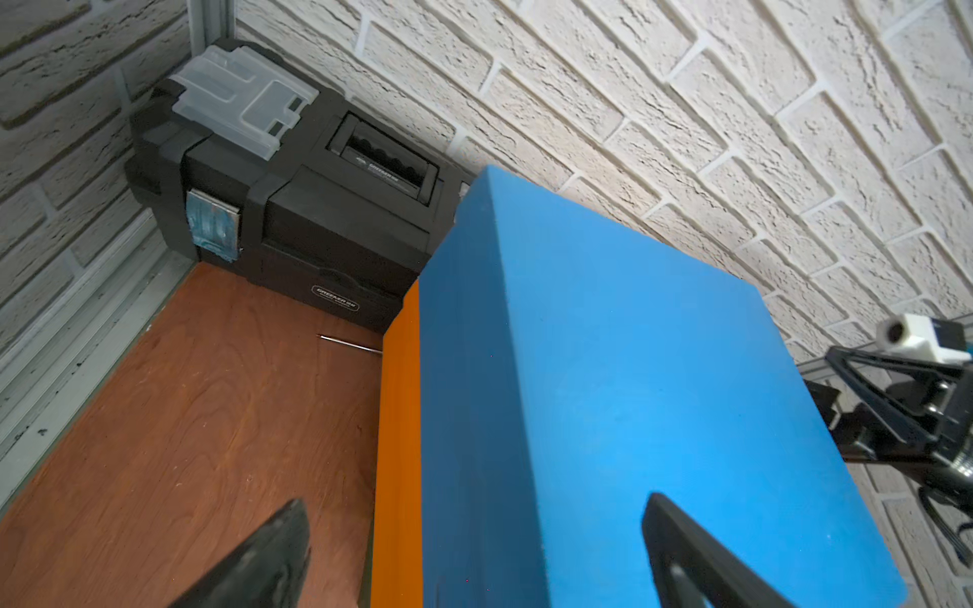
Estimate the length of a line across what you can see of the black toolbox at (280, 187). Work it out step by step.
Actual size ≈ 24.2 cm
Endpoints: (230, 270), (339, 93)
Size in pixels = √((339 − 230)² + (270 − 93)²) = 208 px
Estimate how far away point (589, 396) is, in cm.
16.2
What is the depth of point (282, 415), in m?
0.401
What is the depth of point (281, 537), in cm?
7.4
